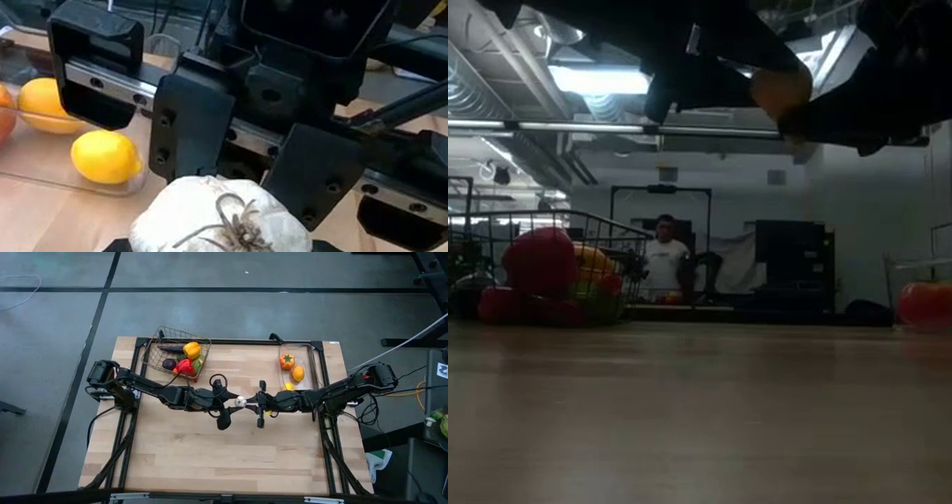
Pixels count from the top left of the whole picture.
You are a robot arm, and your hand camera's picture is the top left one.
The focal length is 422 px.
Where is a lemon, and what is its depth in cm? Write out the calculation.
Pixel: (104, 156)
Endpoints: (78, 170), (133, 143)
Size in the image = sqrt((133 - 78)^2 + (170 - 143)^2) = 61 px
Physical size: about 5.8 cm
Depth = focal length * physical size / size in the image = 422 * 5.8 / 61 = 40.1 cm
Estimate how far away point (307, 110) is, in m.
0.158
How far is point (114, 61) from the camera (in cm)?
18.2
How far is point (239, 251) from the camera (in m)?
0.092
